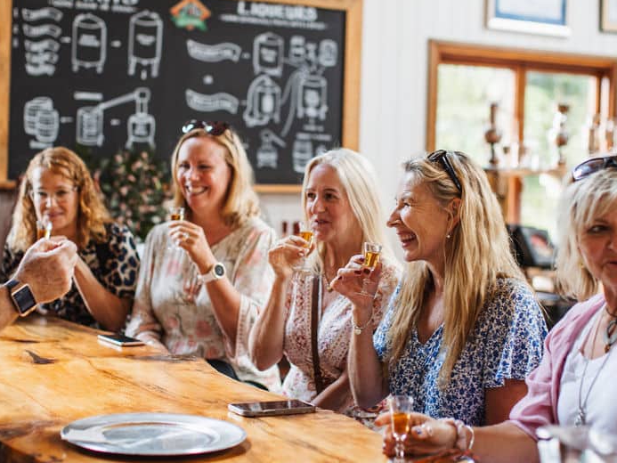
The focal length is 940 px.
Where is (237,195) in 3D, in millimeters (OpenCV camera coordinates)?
(-271, -137, 3577)

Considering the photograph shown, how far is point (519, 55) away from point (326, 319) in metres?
3.88

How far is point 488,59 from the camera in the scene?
6309 millimetres

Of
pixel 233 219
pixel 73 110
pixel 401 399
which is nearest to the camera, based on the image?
pixel 401 399

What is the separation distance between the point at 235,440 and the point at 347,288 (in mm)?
817

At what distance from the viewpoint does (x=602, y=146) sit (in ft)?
20.4

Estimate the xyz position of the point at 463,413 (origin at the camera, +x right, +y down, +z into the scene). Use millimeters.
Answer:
(377, 443, 2312)

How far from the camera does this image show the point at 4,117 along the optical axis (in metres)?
4.94

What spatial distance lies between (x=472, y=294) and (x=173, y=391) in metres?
0.78

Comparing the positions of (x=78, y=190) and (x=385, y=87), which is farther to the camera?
(x=385, y=87)

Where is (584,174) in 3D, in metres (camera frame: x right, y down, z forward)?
(0.58, -0.12, 1.98)

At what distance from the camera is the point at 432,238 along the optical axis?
2458 mm

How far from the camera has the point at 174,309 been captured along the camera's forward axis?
346 centimetres

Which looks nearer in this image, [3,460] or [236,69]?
[3,460]

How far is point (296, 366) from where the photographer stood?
3.02 metres

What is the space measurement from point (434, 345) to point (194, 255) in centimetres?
105

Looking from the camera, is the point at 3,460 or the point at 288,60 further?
the point at 288,60

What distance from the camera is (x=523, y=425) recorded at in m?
2.00

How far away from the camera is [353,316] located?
2.57 meters

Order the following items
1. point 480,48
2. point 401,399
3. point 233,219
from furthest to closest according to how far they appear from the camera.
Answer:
point 480,48
point 233,219
point 401,399

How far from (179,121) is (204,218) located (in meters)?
1.88

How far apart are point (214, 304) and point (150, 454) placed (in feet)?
4.98

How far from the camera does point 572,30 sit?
250 inches
